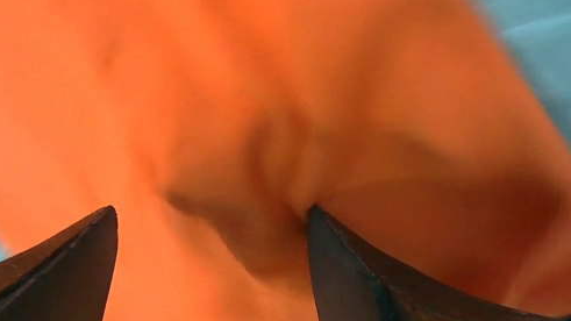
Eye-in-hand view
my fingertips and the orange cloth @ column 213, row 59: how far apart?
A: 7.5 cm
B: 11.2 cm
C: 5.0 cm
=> C
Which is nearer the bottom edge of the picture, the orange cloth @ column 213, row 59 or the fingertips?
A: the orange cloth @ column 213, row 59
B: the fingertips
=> B
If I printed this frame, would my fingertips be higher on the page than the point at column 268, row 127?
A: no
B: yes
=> A
